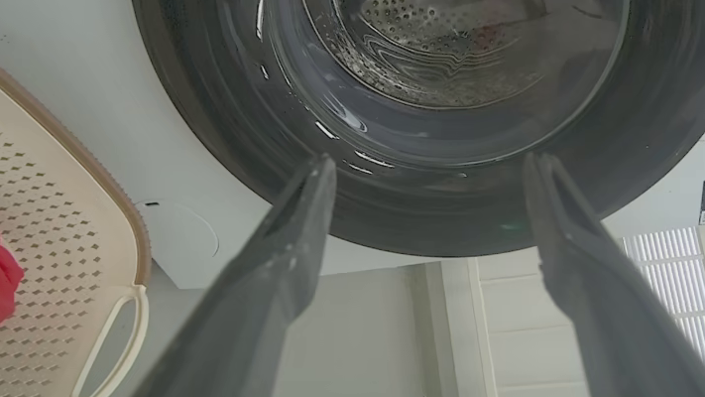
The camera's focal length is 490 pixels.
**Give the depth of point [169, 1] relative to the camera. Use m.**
The depth is 0.417 m.

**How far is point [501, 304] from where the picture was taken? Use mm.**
It's roughly 2018 mm from the lens.

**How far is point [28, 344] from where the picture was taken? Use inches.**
Close to 19.8 in.

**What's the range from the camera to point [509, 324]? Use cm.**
Point [509, 324] sits about 199.3 cm away.

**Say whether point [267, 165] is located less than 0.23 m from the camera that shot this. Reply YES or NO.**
NO

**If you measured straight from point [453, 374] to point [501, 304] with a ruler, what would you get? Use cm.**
That's roughly 34.5 cm.

